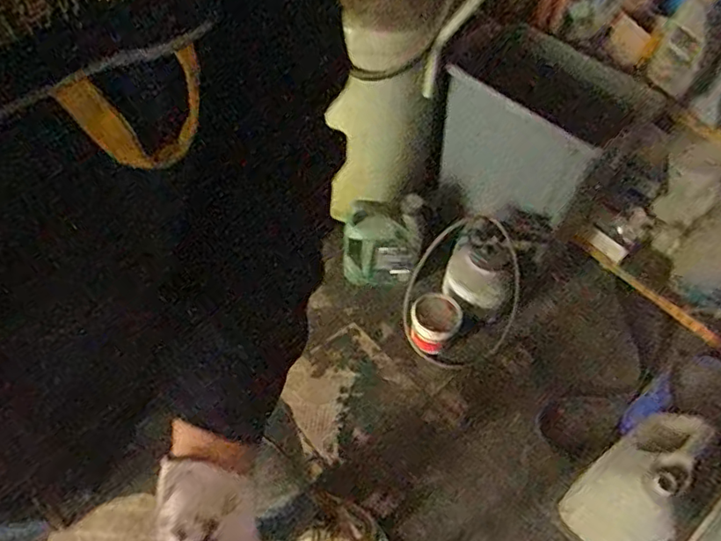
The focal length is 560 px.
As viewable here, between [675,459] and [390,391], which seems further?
[390,391]

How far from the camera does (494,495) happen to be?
1311 mm

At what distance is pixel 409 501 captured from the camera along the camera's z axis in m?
1.299

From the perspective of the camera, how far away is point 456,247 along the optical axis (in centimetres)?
147.6

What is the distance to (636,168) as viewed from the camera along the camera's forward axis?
5.174ft

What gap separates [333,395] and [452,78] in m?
0.835

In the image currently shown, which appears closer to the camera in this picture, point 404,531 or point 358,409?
point 404,531

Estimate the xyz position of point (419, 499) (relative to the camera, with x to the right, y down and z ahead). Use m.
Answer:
(0.141, 0.541, 1.310)

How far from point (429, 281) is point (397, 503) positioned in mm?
606

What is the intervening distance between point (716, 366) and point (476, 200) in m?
0.765

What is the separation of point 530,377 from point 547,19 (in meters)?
0.955

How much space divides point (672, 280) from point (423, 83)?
0.849 m

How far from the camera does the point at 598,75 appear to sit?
1.461 meters

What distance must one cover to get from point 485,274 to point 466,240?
0.100 metres

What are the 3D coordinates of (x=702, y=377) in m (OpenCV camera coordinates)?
(0.864, 0.270, 1.388)

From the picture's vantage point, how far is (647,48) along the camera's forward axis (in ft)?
4.158

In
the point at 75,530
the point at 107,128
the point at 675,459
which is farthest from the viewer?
the point at 75,530

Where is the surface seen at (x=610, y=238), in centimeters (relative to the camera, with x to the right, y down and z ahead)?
(73.0, -9.2, 163.0)

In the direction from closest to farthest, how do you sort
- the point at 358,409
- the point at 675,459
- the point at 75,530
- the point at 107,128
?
the point at 107,128
the point at 675,459
the point at 75,530
the point at 358,409

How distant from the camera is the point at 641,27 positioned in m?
1.278

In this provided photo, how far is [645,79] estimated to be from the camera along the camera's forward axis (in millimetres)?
1317

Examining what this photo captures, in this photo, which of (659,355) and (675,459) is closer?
(675,459)

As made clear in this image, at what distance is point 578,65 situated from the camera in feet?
4.880
